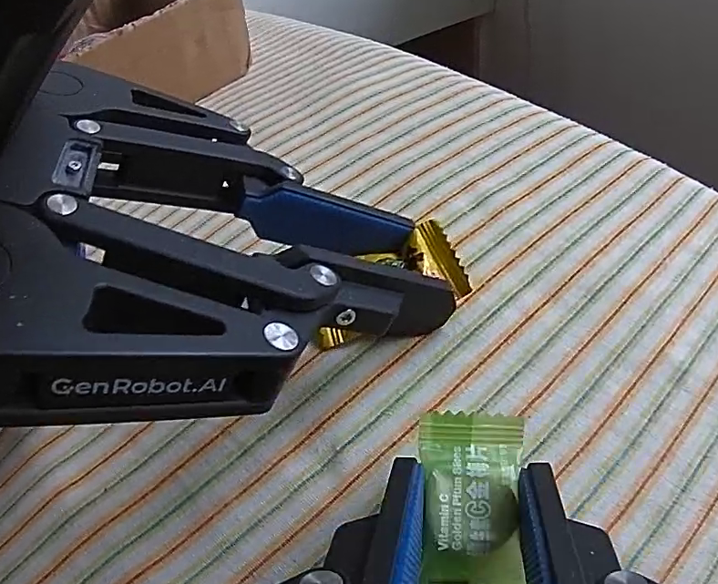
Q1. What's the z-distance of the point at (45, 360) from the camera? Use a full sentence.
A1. Measured from the camera, the point at (45, 360) is 77 millimetres away.

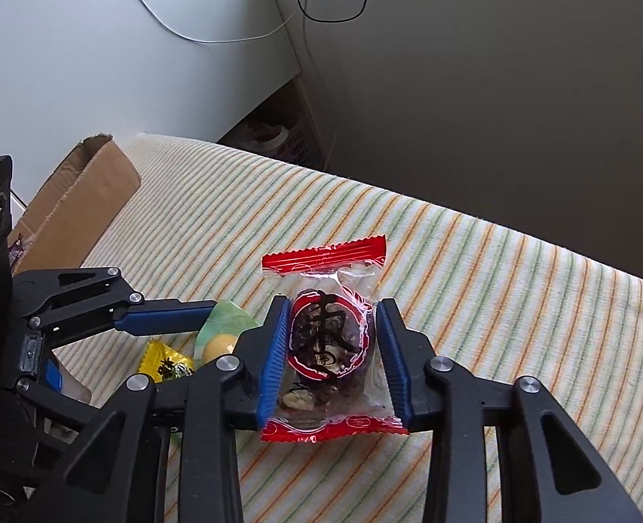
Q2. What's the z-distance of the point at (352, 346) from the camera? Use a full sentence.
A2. Measured from the camera, the point at (352, 346) is 99 millimetres away.

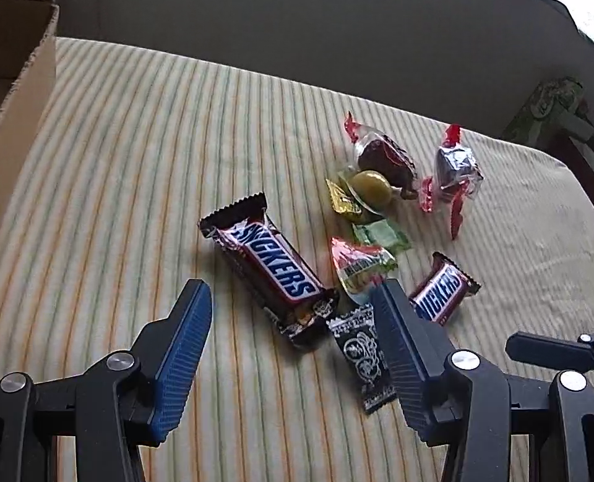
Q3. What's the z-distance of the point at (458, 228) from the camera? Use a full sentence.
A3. Measured from the camera, the point at (458, 228) is 269 millimetres away.

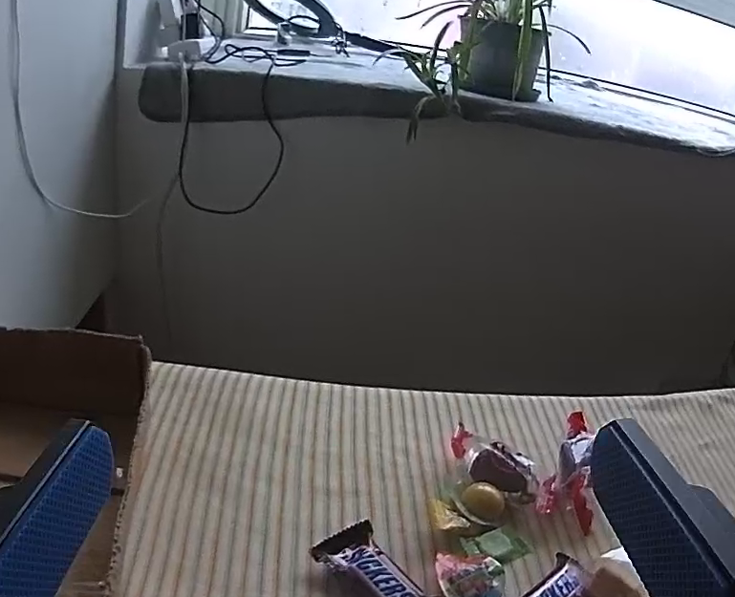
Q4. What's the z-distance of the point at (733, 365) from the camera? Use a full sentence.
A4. Measured from the camera, the point at (733, 365) is 979 millimetres away.

